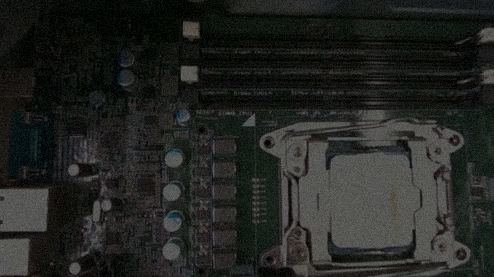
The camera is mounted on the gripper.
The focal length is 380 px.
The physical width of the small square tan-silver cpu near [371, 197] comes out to 4 cm.
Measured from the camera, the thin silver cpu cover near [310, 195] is 18 cm away.
